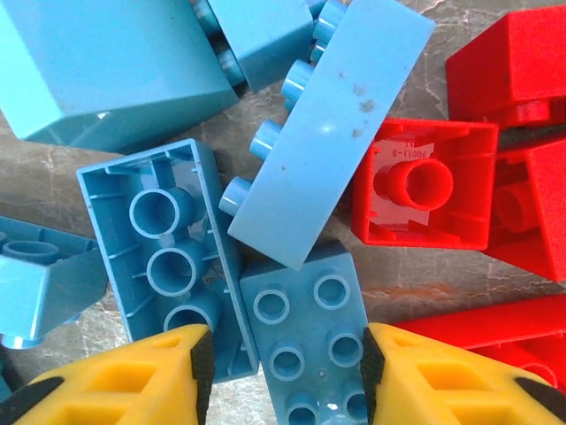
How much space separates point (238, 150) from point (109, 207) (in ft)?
0.136

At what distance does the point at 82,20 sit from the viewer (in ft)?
0.226

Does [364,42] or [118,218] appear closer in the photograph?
[364,42]

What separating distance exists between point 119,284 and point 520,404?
0.309ft

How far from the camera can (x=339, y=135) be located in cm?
7.7

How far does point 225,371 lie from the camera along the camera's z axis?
0.317 feet

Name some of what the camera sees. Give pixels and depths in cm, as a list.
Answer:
- light blue brick (305, 350): 9.5 cm
- studs-down blue brick (164, 266): 10.2 cm

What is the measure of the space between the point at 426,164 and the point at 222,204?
0.051m

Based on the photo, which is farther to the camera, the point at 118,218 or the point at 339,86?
the point at 118,218

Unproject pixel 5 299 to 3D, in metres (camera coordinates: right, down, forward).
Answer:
(-0.068, 0.022, 0.083)

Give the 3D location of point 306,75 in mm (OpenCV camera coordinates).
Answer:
(4, -30, 77)

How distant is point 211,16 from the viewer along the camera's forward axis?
9.0 cm

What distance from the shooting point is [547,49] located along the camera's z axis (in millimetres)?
76

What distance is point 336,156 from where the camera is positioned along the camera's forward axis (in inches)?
3.06

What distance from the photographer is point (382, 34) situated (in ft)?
0.247

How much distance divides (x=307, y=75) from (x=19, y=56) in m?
0.055

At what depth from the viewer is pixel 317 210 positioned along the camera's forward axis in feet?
0.259
